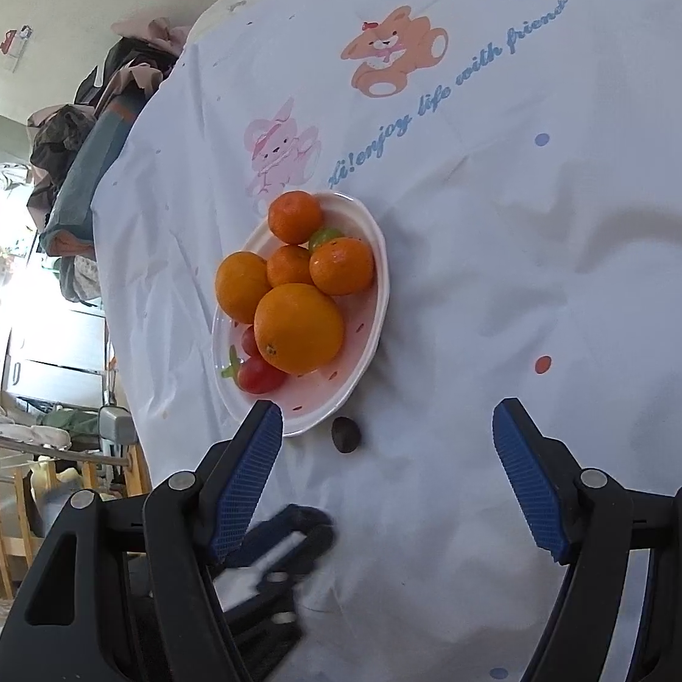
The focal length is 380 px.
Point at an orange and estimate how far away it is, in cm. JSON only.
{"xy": [298, 325], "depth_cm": 23.5}
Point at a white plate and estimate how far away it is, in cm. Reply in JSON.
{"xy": [312, 397], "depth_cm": 26.4}
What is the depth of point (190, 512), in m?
0.07
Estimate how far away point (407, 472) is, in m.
0.21
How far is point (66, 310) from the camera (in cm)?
193.9
